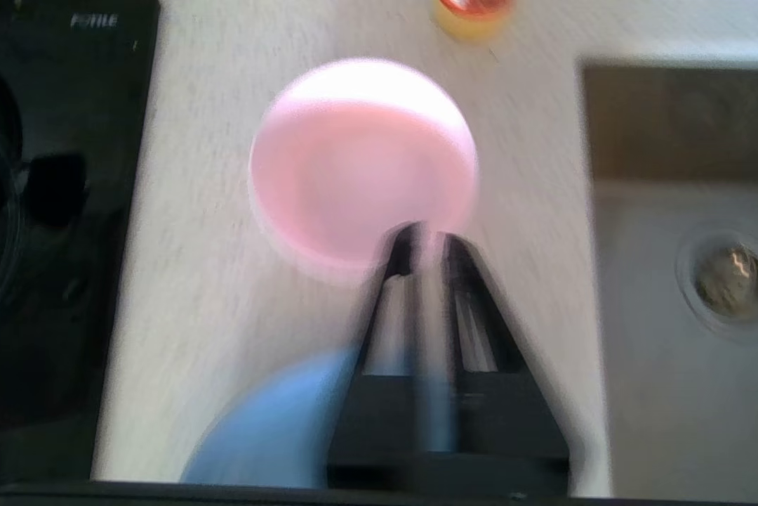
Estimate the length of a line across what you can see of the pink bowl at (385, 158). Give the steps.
Real size ≈ 13.0 cm
Edges: (251, 190), (472, 139)
Size in pixels = √((472 - 251)² + (190 - 139)²) = 227 px
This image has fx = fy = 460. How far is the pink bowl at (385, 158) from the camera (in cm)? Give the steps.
Depth = focal length × real size / size in pixels = 460 × 13.0 / 227 = 26.3 cm
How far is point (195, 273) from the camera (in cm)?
26.6
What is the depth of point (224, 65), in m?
0.30
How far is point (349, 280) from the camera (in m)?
0.27
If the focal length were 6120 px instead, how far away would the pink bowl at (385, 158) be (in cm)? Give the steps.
Depth = focal length × real size / size in pixels = 6120 × 13.0 / 227 = 350.5 cm
